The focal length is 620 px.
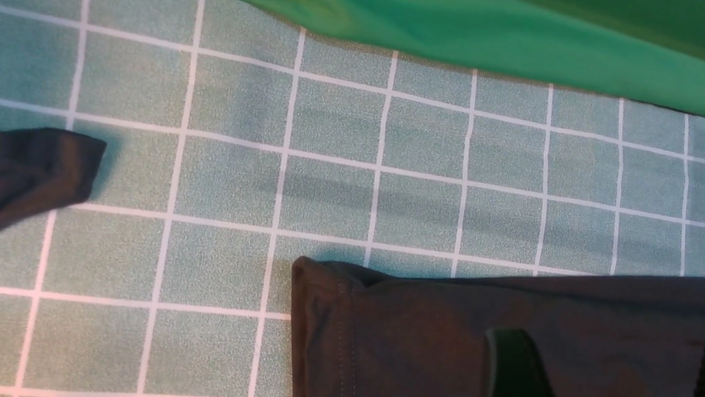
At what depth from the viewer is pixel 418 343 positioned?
0.30 metres

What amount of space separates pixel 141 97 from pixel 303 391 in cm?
15.1

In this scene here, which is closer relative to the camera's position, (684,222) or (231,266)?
(231,266)

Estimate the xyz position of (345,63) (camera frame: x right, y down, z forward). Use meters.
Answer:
(-0.003, -0.067, 0.309)

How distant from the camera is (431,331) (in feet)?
0.99

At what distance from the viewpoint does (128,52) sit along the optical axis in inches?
11.11

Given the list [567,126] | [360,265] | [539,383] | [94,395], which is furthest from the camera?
[567,126]

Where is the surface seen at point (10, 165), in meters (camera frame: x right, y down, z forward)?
(-0.132, -0.013, 0.247)

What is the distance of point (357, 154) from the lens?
0.31 meters

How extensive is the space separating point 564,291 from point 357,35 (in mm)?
172

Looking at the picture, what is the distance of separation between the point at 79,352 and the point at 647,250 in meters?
0.30

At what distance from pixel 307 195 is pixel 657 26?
212mm

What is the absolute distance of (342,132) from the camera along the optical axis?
0.30 meters

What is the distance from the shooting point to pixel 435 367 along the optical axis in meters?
0.30

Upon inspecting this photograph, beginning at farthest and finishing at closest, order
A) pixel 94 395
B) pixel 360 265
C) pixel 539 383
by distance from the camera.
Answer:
1. pixel 360 265
2. pixel 94 395
3. pixel 539 383

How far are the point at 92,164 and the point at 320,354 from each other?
12.9cm

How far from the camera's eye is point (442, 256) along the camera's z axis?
1.025 ft

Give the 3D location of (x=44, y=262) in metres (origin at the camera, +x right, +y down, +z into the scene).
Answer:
(-0.128, 0.027, 0.264)

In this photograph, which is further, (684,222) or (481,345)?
(684,222)

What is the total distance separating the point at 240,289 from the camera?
0.28 metres

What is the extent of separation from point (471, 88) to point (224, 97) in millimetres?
128

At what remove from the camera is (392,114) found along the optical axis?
313 mm
